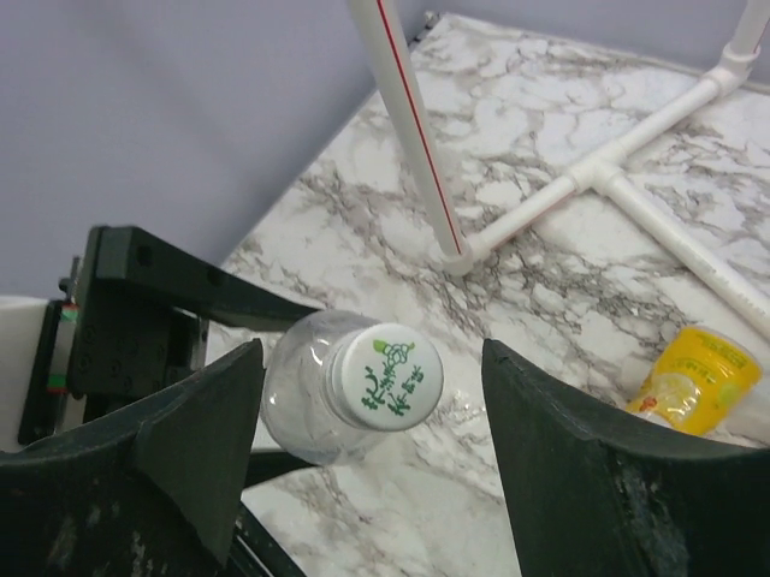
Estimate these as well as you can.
Query: Would the cap at (386, 384) turn out narrow enough for fingers spreading to 0.02 m?
1. No
2. Yes
Result: 1. No
Query: In the camera's frame, what displacement brings the bottle at (351, 379) to where the cap at (386, 384) is? Give left/right, up/down and forward/back.
Result: 0.009 m to the right, 0.002 m down, 0.002 m forward.
